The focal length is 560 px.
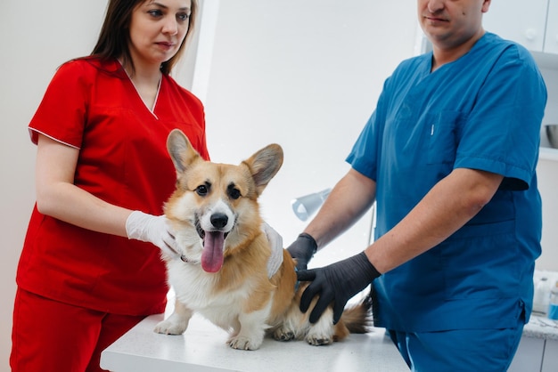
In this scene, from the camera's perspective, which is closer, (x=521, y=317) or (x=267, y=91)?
(x=521, y=317)

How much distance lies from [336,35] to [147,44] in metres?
1.73

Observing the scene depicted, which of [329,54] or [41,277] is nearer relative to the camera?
[41,277]

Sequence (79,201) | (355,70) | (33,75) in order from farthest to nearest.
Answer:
(355,70), (33,75), (79,201)

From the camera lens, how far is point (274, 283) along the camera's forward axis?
4.57 feet

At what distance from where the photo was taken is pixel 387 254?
1441 mm

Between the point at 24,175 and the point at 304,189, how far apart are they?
1.46 meters

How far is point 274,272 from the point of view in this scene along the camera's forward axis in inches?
54.9

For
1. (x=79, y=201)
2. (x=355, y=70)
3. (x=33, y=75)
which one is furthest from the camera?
(x=355, y=70)

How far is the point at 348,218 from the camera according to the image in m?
1.83

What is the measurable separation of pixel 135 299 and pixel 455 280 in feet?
2.90

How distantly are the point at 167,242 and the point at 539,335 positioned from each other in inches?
74.6

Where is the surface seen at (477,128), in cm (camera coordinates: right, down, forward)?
(50, -15, 142)

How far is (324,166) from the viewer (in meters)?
3.15

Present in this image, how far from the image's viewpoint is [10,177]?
91.5 inches

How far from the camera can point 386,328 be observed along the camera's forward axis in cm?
164

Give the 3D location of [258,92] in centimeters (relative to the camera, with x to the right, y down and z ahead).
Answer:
(-12, -53, 316)

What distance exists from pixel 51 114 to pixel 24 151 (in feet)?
3.19

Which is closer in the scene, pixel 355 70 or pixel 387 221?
pixel 387 221

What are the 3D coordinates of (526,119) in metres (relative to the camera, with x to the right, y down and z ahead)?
(0.62, -0.17, 1.40)

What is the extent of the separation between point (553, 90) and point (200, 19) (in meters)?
2.01

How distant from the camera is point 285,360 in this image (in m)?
1.27

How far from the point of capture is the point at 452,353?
1.42m
